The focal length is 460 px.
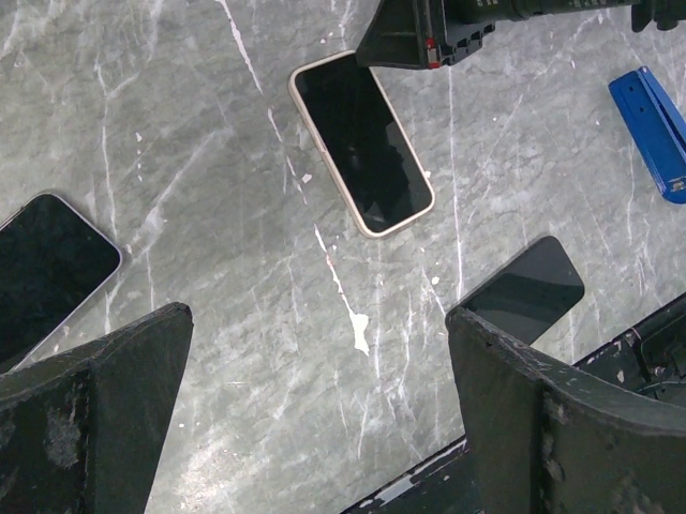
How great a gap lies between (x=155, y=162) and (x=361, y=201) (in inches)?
6.30

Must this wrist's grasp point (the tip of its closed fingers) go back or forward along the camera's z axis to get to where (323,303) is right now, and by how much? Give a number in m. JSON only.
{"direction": "forward", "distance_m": 0.221}

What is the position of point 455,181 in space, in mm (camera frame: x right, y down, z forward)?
(102, -69, 425)

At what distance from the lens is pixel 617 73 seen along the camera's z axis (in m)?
0.51

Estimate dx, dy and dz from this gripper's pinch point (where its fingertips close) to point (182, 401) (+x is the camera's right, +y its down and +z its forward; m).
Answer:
(-0.107, 0.085, 0.178)

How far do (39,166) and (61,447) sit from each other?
0.30 m

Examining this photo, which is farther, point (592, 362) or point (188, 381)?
point (592, 362)

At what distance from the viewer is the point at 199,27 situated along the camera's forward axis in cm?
35.9

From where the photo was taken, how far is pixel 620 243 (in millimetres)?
489

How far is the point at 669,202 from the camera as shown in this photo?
0.52 m

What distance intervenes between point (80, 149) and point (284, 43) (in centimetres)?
18.0

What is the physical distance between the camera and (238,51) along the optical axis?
368 mm

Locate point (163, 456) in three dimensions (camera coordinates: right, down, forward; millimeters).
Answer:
(-126, 140, 319)

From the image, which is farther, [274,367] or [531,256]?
[531,256]

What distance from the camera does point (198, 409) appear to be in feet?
1.08

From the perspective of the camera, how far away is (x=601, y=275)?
1.558 ft

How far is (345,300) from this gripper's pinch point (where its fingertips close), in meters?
0.23

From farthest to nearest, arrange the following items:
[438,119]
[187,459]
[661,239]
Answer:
[661,239]
[438,119]
[187,459]

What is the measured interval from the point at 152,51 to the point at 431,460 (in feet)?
1.30

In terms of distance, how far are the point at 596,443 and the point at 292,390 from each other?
0.31m

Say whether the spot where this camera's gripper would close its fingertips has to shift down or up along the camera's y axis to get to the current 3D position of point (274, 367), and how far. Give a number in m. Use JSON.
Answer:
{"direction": "down", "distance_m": 0.066}

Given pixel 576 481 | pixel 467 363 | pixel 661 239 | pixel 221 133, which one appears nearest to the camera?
pixel 576 481

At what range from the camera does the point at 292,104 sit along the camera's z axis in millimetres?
379

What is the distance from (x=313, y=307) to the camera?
0.37 m

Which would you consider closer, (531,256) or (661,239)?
(531,256)

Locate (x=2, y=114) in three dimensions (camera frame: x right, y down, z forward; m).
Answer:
(-0.230, -0.097, 0.307)

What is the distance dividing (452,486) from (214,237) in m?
0.29
